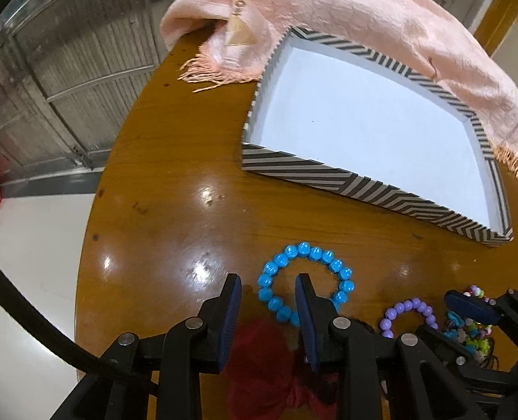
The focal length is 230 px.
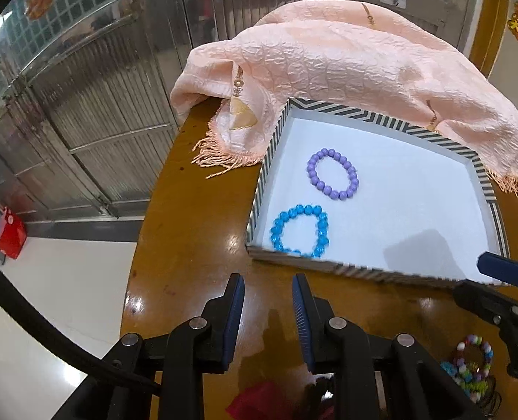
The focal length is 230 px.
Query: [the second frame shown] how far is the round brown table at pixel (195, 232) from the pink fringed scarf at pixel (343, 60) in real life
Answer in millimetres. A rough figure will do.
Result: 294mm.
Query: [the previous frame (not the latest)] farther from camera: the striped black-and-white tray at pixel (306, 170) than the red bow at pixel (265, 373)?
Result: Yes.
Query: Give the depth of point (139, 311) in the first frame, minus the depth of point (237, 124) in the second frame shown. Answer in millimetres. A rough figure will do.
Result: -131mm.
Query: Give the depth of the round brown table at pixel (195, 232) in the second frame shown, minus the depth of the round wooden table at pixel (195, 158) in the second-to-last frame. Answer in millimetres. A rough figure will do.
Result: 49mm.
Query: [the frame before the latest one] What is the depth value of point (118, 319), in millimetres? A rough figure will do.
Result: 134mm.
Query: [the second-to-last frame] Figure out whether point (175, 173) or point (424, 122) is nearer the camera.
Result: Point (175, 173).
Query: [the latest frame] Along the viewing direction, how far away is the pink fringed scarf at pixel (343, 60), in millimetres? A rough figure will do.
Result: 246mm.
